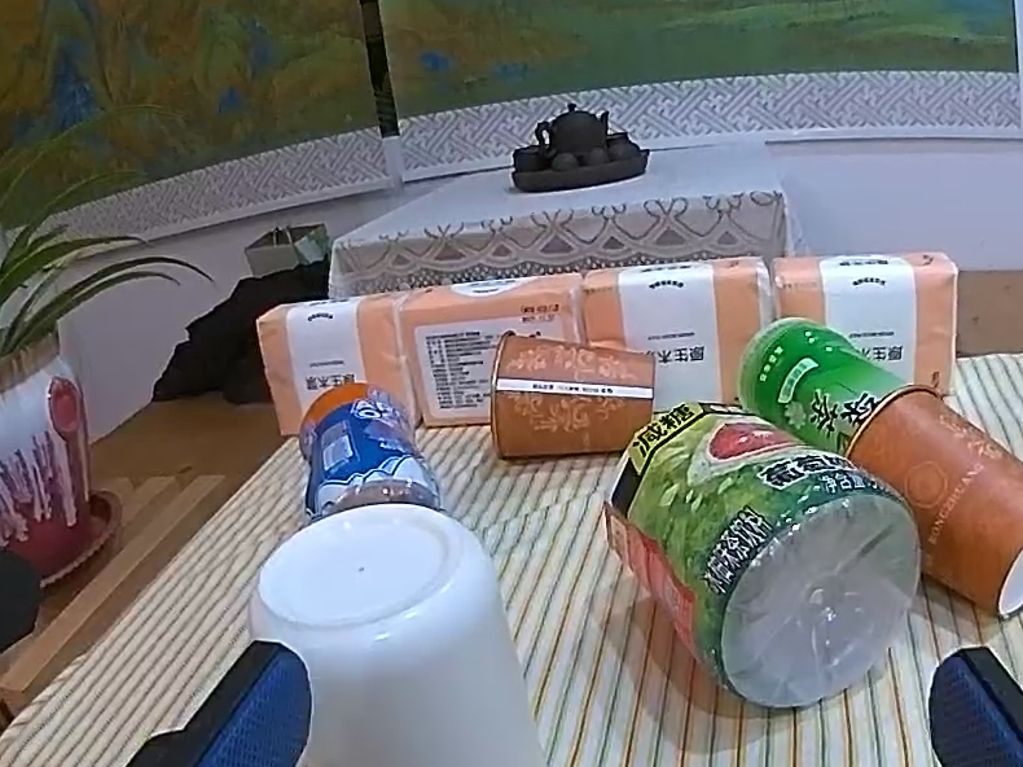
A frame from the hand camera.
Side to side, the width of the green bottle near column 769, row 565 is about 7cm.
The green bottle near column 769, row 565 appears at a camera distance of 23cm.
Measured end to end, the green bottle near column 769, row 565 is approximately 12cm.
